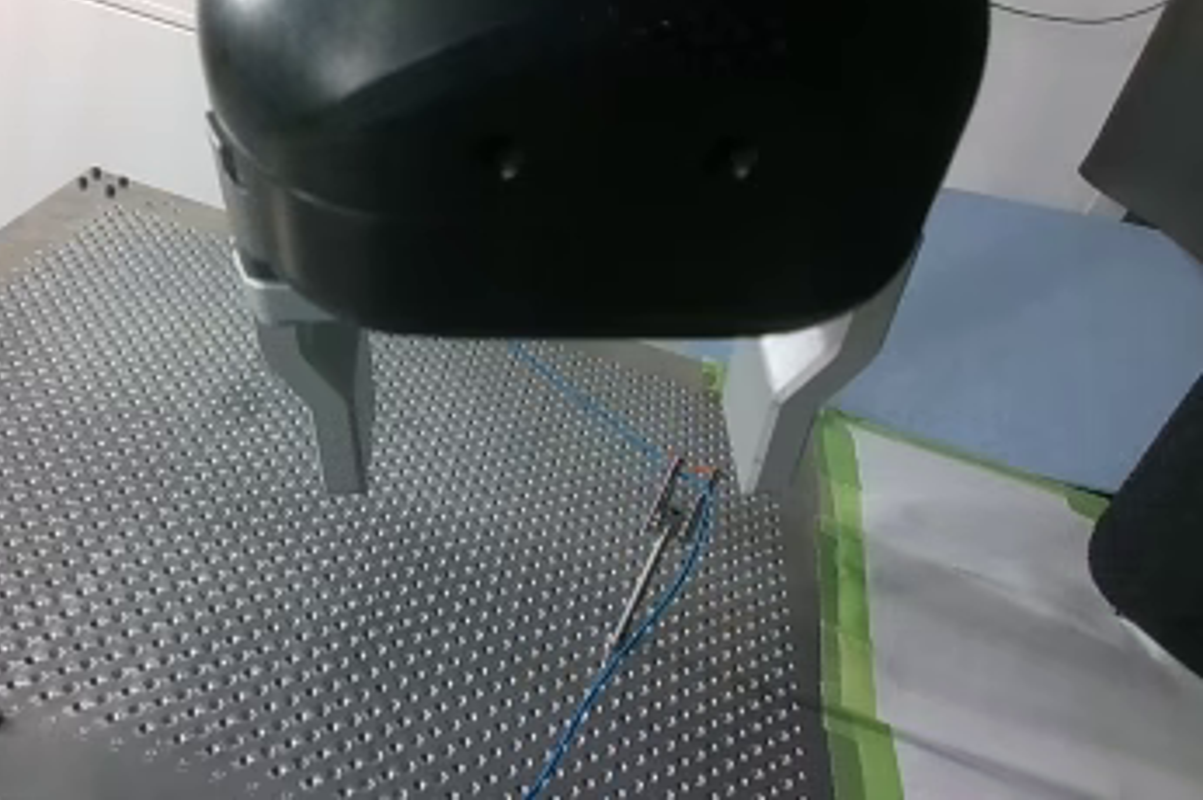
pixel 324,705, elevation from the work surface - 0 cm
